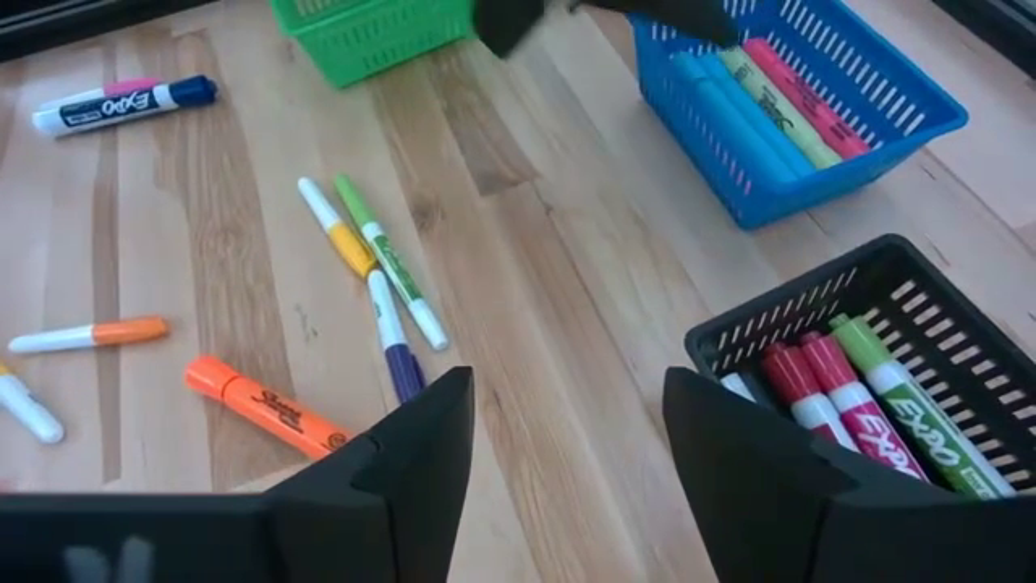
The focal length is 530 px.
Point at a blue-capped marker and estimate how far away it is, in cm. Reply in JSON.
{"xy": [81, 115], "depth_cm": 36.0}
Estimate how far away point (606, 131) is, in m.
0.339
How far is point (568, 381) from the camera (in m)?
0.264
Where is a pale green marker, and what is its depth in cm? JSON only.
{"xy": [418, 308], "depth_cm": 27.9}
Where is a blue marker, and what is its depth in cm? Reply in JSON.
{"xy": [756, 119], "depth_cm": 30.7}
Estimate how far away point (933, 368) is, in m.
0.230
